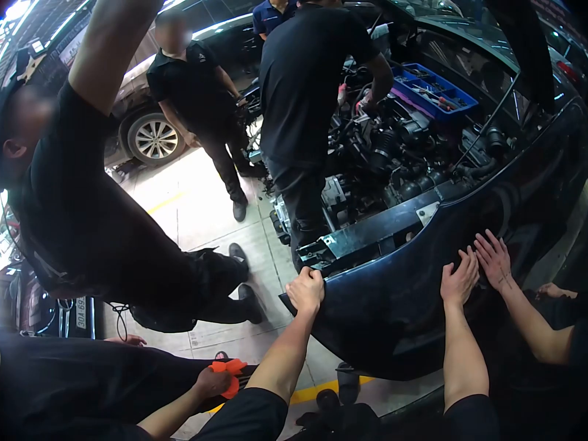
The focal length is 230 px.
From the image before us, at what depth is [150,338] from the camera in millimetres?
1468

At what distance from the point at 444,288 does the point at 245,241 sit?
4.834 feet

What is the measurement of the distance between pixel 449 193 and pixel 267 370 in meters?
0.71

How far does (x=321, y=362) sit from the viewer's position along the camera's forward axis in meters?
1.28

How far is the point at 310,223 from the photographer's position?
0.90 metres

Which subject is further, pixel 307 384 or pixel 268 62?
pixel 307 384

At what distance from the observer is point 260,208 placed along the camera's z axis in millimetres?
1780

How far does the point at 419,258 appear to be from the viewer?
55.9 centimetres

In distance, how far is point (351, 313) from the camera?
1.831 feet

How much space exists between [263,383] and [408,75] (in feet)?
4.57

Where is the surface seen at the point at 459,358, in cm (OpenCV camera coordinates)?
(30.9, 25.9, 27.2)

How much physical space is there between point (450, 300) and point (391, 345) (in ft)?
1.02

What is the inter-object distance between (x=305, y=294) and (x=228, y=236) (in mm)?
1330

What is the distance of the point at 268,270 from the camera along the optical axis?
1517mm

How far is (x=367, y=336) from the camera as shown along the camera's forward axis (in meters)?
0.59

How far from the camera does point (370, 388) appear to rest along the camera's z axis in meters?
0.99

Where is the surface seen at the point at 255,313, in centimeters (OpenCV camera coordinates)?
(-24.1, 58.4, 131.8)

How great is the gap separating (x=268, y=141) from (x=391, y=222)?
1.594 ft

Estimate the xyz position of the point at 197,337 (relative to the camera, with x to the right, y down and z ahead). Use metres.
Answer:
(-0.701, 0.870, 1.391)
